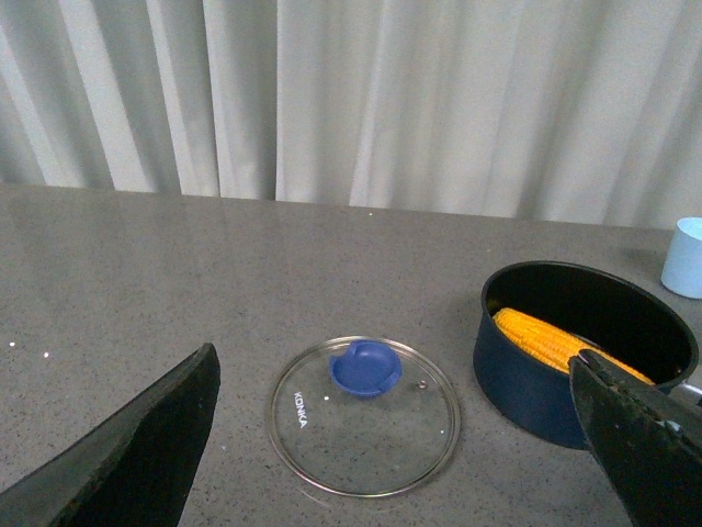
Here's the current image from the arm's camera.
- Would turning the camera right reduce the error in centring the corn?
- Yes.
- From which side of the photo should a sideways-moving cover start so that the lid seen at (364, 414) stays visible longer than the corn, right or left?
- Right.
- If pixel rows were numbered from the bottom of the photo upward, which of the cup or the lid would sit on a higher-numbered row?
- The cup.
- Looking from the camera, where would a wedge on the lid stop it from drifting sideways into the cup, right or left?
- Right.
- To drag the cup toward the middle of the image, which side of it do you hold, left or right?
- Left.
